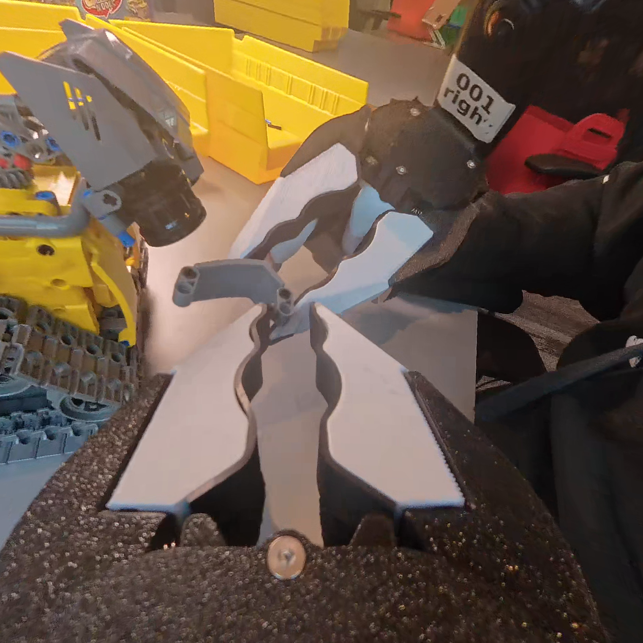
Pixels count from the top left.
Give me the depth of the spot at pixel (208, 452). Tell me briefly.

The spot at pixel (208, 452) has a depth from the camera of 70 millimetres.

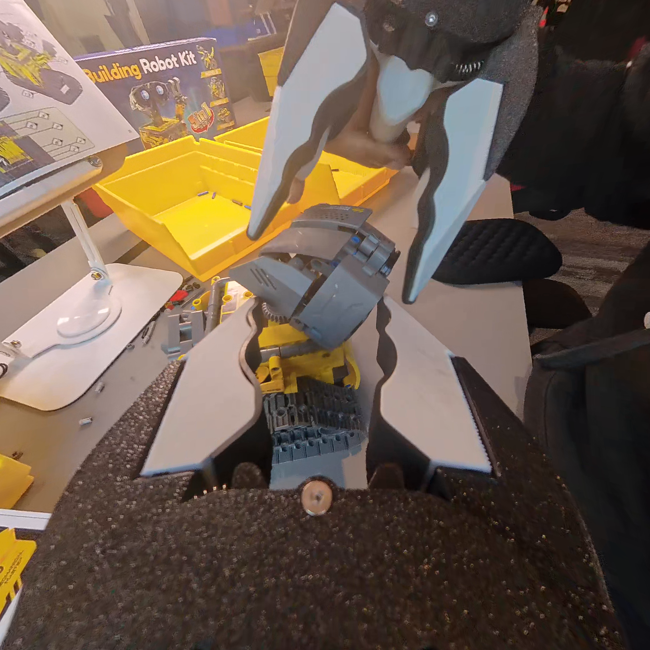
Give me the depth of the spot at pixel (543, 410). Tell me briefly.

The spot at pixel (543, 410) has a depth from the camera of 220 millimetres.

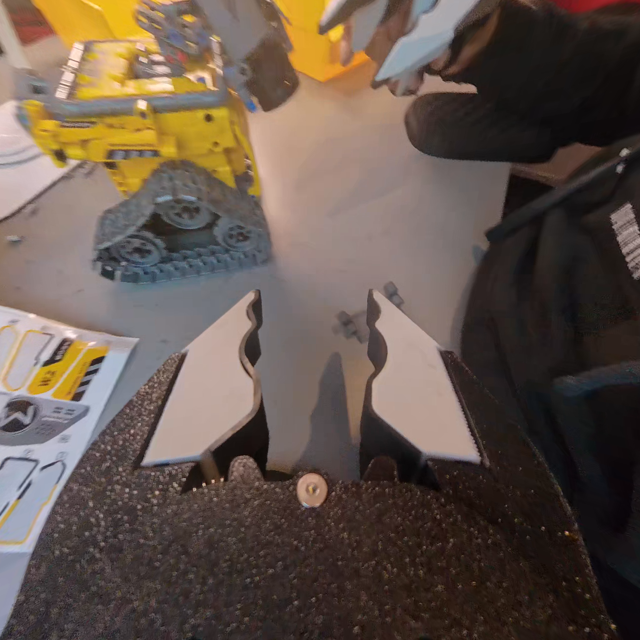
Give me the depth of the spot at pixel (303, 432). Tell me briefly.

The spot at pixel (303, 432) has a depth from the camera of 178 millimetres.

